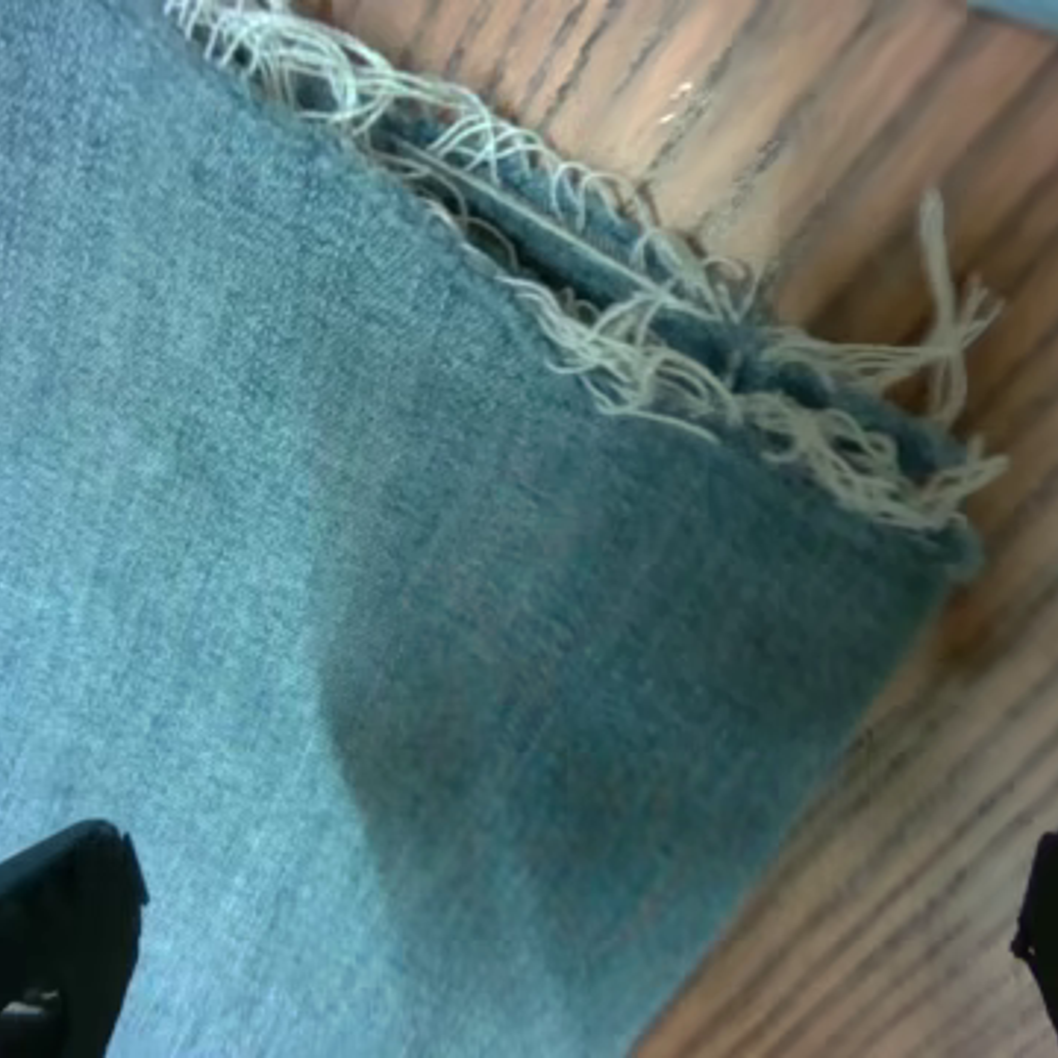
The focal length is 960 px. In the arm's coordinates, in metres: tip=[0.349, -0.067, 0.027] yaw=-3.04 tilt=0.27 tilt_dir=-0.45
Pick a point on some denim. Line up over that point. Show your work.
Denim: pixel (274, 583)
Where the gripper would land: (642, 714)
Gap right in the image ~ -0.053 m
Gap up in the image ~ 0.014 m
Image right, in the arm's axes = (cos(yaw), sin(yaw)) = (cos(-3.04), sin(-3.04)) = (-0.995, -0.101)
Image up, in the arm's axes = (-sin(yaw), cos(yaw)) = (0.101, -0.995)
Move = gap right * image right + gap up * image up = -0.053 * (-0.995, -0.101) + 0.014 * (0.101, -0.995) = (0.054, -0.009) m
New position = tip + move = (0.349, -0.067) + (0.054, -0.009) = (0.403, -0.076) m
Length of the move = sqrt(0.054**2 + (-0.009)**2) = 0.055 m
Lined up to begin with (within 0.02 m)? 0.055 >= 0.02, so no
